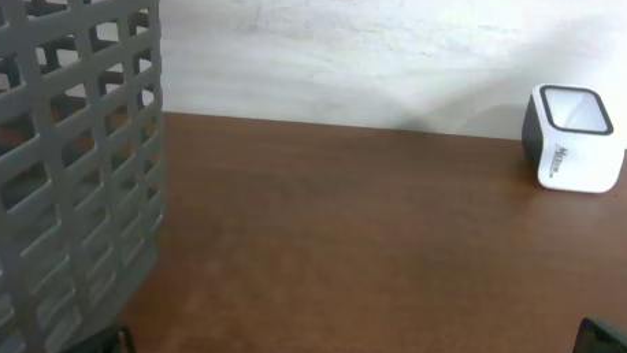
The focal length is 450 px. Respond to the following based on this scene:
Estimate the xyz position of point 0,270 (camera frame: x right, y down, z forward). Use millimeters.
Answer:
(-127, 39, 194)

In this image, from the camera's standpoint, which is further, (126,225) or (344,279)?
(344,279)

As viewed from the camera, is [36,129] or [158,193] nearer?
[36,129]

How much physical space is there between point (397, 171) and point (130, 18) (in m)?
0.331

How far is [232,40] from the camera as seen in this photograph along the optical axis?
1.998 feet

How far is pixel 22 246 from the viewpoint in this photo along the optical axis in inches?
8.61

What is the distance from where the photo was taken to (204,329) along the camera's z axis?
31.7 centimetres

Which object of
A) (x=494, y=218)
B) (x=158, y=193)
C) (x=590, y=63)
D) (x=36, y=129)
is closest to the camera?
(x=36, y=129)

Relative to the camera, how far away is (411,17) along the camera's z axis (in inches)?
22.03

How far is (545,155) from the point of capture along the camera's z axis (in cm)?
47.5

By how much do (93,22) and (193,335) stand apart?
0.667 ft

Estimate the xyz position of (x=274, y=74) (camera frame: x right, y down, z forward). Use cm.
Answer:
(-5.2, -13.9, 62.2)

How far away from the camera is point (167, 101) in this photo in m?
0.665

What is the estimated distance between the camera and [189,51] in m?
0.625

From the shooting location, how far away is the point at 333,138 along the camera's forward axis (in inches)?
23.41

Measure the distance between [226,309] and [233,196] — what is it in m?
0.158

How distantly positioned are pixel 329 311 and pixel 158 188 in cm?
15.6

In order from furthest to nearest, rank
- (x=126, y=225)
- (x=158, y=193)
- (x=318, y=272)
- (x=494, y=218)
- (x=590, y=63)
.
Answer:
1. (x=590, y=63)
2. (x=494, y=218)
3. (x=318, y=272)
4. (x=158, y=193)
5. (x=126, y=225)

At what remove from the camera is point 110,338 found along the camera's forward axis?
8.9 cm

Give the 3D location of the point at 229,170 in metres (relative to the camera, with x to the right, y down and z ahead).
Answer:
(-0.093, -0.007, 0.515)

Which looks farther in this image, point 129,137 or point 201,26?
point 201,26

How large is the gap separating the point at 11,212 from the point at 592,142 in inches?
19.83

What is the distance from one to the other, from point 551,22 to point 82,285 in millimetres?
570
